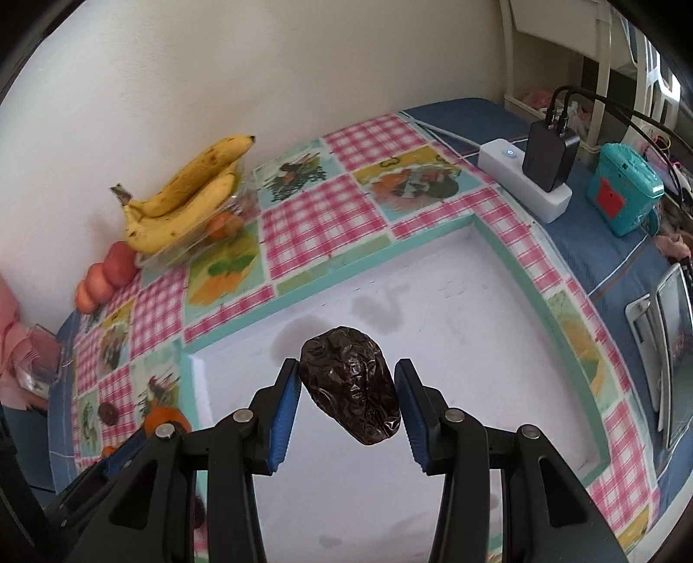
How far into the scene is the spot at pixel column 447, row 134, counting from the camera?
30.0 cm
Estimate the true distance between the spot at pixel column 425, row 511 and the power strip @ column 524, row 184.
30.6 cm
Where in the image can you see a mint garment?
Not in this picture
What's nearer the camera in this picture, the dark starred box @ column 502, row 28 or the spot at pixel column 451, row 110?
Not visible
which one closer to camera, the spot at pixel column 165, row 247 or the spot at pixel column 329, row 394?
The spot at pixel column 329, row 394
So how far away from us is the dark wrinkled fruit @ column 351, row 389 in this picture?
9.9 cm
